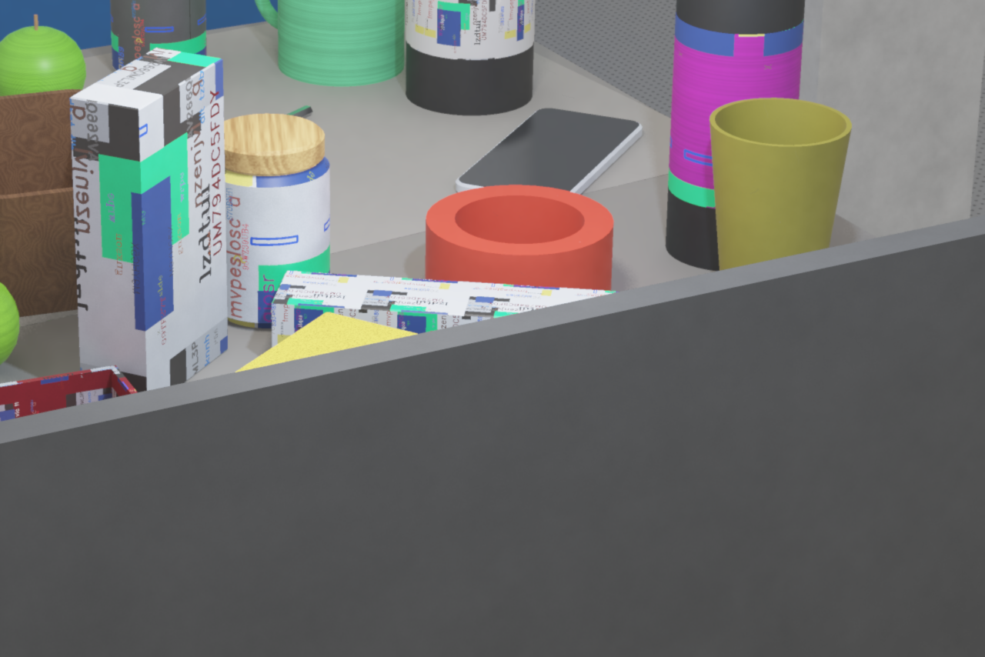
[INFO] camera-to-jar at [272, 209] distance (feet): 5.7
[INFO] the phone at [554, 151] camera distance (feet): 6.6
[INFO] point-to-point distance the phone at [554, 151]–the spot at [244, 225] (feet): 1.1
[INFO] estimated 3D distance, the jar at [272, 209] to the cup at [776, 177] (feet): 0.9
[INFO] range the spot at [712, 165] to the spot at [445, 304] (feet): 0.6
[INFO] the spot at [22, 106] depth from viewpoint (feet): 6.2
